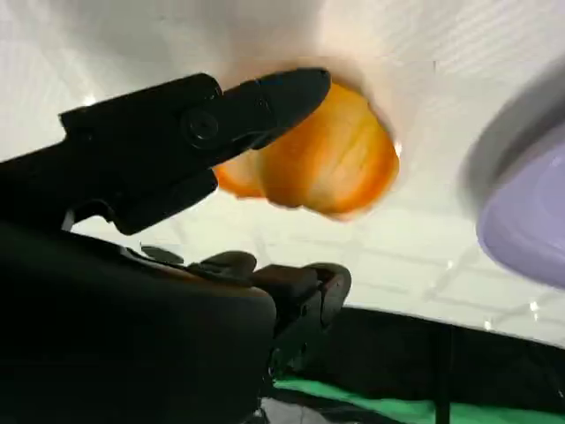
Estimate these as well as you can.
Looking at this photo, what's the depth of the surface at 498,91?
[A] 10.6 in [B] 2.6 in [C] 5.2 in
C
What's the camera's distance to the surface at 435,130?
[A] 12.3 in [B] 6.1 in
B
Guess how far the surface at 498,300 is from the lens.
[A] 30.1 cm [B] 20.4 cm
A
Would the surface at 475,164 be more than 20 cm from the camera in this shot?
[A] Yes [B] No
B
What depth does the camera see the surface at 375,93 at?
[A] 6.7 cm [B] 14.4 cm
B
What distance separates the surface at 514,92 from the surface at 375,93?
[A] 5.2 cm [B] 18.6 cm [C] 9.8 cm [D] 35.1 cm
A
